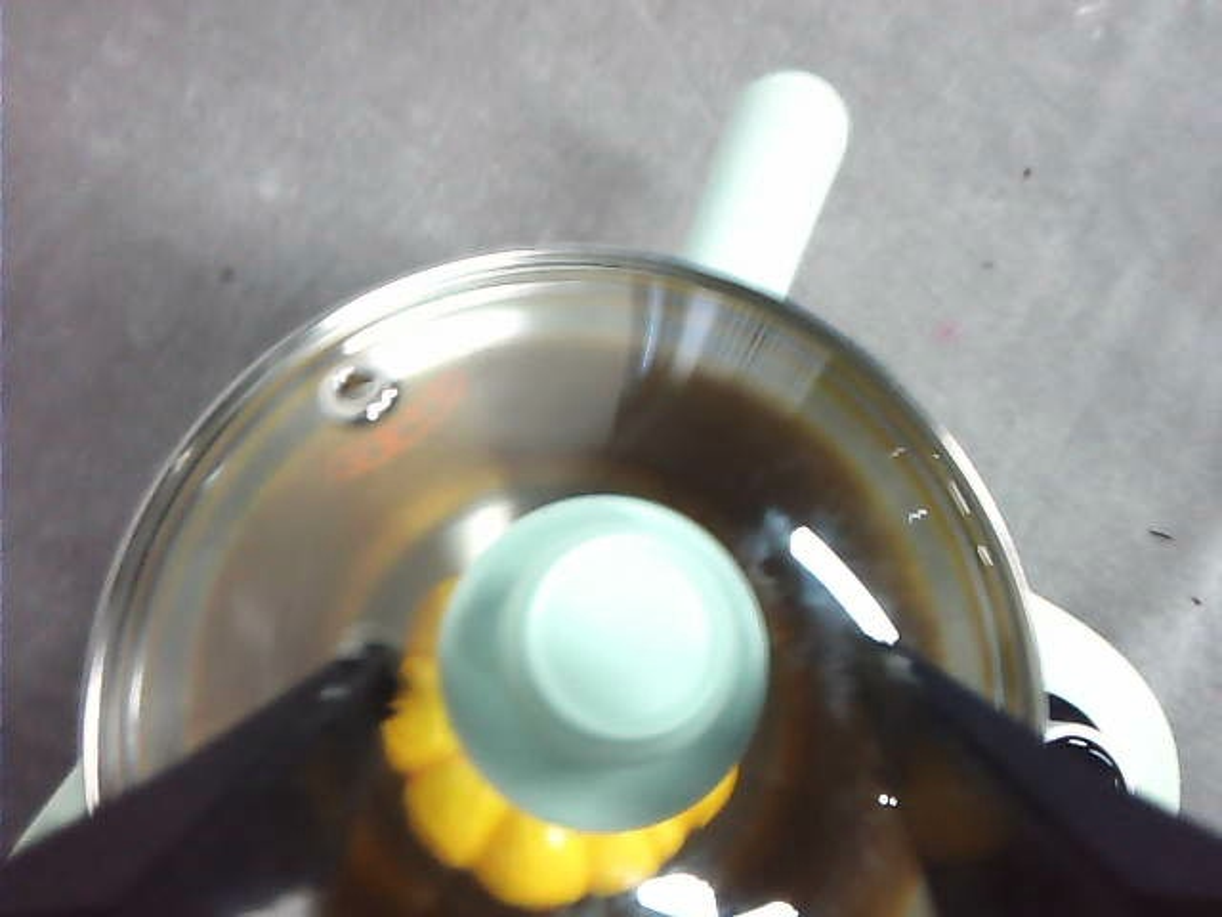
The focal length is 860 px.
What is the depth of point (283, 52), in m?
0.35
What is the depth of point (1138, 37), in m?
0.41
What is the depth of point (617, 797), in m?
0.12
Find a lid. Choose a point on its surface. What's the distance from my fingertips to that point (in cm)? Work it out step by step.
Where the fingertips would meet: pixel (632, 667), depth ~ 12.3 cm
Lid: pixel (520, 453), depth ~ 16.6 cm
Forward = object depth - fingertip depth = 16.6 - 12.3 = 4.3 cm
Right of the fingertips ~ -2.1 cm
Down from the fingertips ~ -3.1 cm
Distance = sqrt(forward**2 + right**2 + down**2) = sqrt(4.3**2 + (-2.1)**2 + (-3.1)**2) = 5.7 cm
